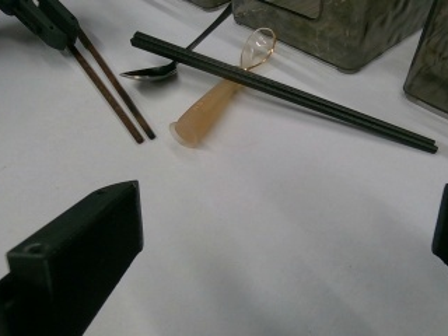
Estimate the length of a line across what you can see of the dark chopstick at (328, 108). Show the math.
True size ≈ 23.2 cm
Edge pixels: (133, 37), (438, 148)
Size in the image = √((438 - 133)² + (148 - 37)²) = 325 px
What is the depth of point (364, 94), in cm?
21.7
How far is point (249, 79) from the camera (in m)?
0.214
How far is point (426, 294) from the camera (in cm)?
12.9
